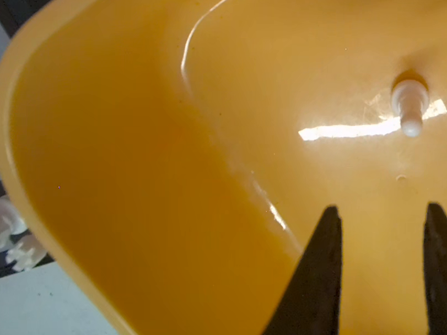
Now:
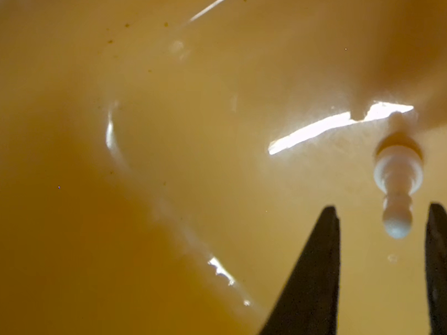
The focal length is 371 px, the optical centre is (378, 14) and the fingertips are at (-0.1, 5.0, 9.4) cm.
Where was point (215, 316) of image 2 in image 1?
[253, 230]
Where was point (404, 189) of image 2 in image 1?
[414, 110]
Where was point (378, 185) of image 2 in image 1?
[395, 107]
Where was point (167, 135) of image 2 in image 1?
[228, 71]
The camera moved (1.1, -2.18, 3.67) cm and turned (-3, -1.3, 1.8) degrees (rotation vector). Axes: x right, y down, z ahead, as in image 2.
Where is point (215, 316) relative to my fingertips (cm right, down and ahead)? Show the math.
Match in image 1: (253, 230)
Lens distortion: small
Corrected for the turn = (253, 230) rotated by (3, 1.3, -1.8) degrees = (272, 207)
Shift in y = 207 - 316 = -109 px
Pixels from centre = 207 - 14 = 193 px
Depth = (focal length · move down - pixels from centre · move ahead) / shift = (371 · (-2.18) - 193 · 3.67) / (-109) = (-808.78 - 708.31) / (-109) = -1517.09 / (-109) = 13.9 cm
Right of the camera ≈ -6.1 cm
Down from the camera ≈ 10.6 cm
From the fingertips = (right, down, depth) - fingertips = (-6.1, 10.6, 13.9) - (-0.1, 5.0, 9.4) = (-6.0, 5.6, 4.5) cm
Between the fingers? no
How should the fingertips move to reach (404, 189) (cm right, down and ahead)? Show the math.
Match in image 1: (414, 110)
Lens distortion: small
Corrected for the turn = (414, 110) rotated by (3, 1.3, -1.8) degrees = (425, 88)
Shift in y = 88 - 189 = -101 px
Pixels from centre = 88 - 14 = 74 px
Depth = (focal length · move down - pixels from centre · move ahead) / shift = (371 · (-2.18) - 74 · 3.67) / (-101) = (-808.78 - 271.58) / (-101) = -1080.36 / (-101) = 10.7 cm
Right of the camera ≈ 0.7 cm
Down from the camera ≈ 4.7 cm
From the fingertips = (right, down, depth) - fingertips = (0.7, 4.7, 10.7) - (-0.1, 5.0, 9.4) = (0.8, -0.3, 1.3) cm
Between the fingers? maybe
